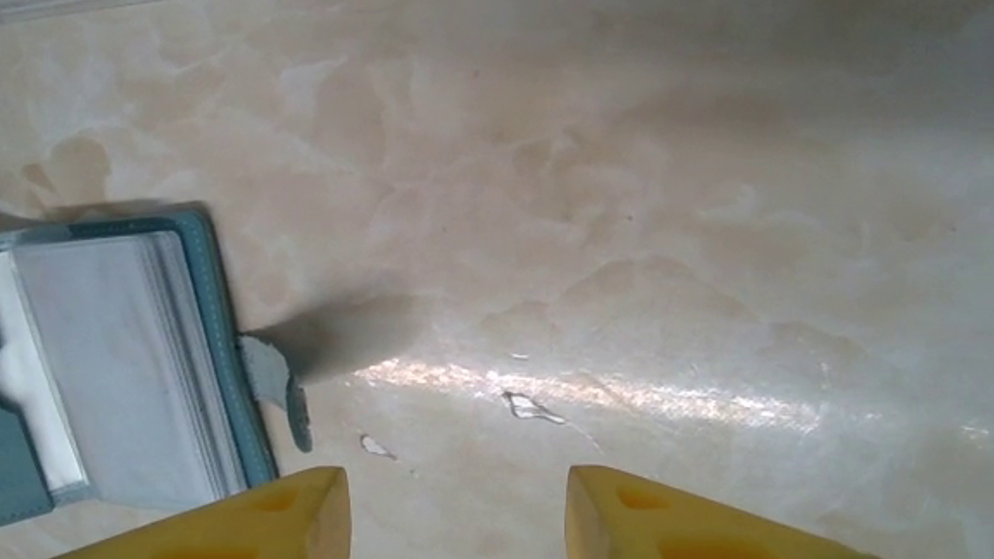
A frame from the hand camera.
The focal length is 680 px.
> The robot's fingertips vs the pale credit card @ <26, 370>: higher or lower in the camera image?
lower
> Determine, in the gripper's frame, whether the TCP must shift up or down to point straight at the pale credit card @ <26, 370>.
down
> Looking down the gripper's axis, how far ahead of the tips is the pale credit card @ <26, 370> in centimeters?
12.5 centimetres
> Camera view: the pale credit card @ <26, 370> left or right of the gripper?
left
